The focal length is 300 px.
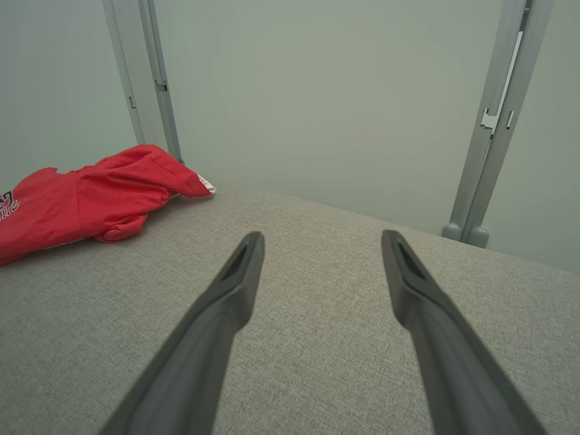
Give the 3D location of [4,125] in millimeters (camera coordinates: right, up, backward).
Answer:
(-685, 222, -737)

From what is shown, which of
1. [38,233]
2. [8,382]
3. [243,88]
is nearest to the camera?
[8,382]

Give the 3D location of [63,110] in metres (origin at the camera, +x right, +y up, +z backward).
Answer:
(-0.604, 0.288, -0.825)

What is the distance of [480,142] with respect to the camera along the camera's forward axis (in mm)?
563

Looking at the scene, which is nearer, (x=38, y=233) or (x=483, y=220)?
(x=38, y=233)

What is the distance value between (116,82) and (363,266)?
0.953 metres

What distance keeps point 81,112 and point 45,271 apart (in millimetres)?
694

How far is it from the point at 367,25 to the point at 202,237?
54.5 centimetres

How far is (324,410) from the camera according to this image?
193 mm

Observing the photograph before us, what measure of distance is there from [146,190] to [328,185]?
48.8 centimetres

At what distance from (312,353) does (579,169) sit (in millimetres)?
604

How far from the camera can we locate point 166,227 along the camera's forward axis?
411mm

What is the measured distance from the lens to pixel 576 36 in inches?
16.87

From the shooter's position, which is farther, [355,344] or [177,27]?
[177,27]

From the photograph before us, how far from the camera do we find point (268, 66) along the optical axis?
767 mm

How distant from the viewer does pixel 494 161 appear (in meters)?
0.565

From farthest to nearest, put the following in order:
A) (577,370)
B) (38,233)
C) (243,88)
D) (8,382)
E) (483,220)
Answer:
(243,88) > (483,220) > (38,233) > (8,382) > (577,370)

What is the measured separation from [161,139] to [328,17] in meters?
0.719

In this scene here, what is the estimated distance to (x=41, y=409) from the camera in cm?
21.5

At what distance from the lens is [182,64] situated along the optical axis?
93.2cm

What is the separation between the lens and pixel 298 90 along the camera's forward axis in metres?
0.745

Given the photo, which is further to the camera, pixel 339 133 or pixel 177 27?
pixel 177 27

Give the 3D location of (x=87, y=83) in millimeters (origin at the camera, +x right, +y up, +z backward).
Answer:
(-562, 372, -853)
